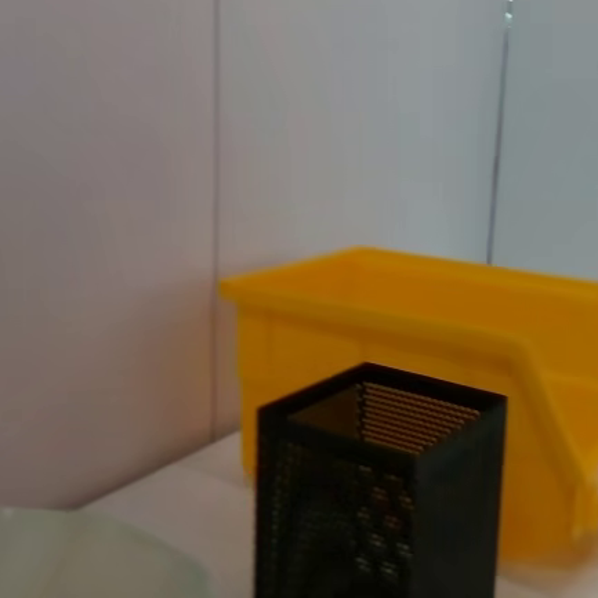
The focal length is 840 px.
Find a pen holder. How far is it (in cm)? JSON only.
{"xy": [379, 502], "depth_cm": 28.5}
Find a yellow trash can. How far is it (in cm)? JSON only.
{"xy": [448, 348], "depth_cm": 39.6}
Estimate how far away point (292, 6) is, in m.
0.553
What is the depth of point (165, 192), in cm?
48.4
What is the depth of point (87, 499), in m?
0.472
